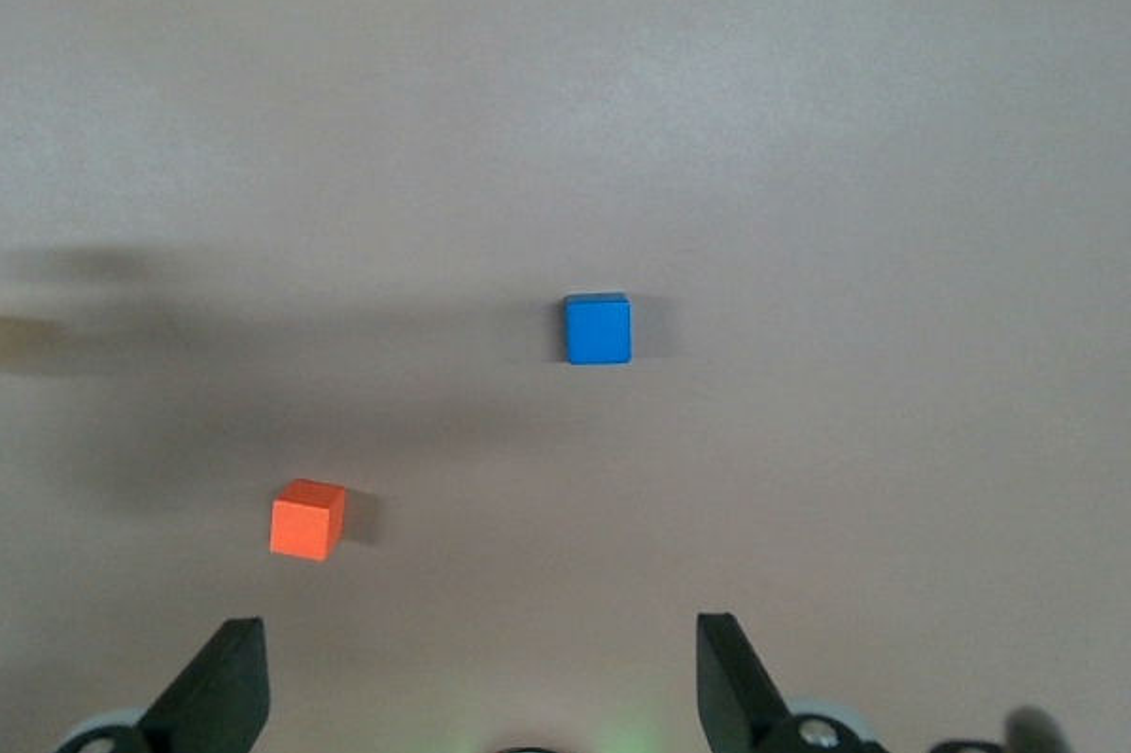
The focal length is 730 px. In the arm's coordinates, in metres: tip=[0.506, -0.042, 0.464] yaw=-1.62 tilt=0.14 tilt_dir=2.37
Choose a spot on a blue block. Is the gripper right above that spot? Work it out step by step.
Blue block: at (598, 318)
Spot straight below the gripper: (563, 310)
Error right in the image: about 0.029 m
Error up in the image: about 0.000 m
Image right, in the arm's axes = (cos(yaw), sin(yaw)) = (cos(-1.62), sin(-1.62)) = (-0.049, -0.999)
Image up, in the arm's axes = (-sin(yaw), cos(yaw)) = (0.999, -0.049)
Move = error right * image right + error up * image up = 0.029 * (-0.049, -0.999) + 0.000 * (0.999, -0.049) = (-0.001, -0.029) m
New position = tip + move = (0.506, -0.042) + (-0.001, -0.029) = (0.505, -0.071) m
Length of the move = sqrt((-0.001)^2 + (-0.029)^2) = 0.029 m
Lined up (within 0.02 m)? 0.029 >= 0.02, so no
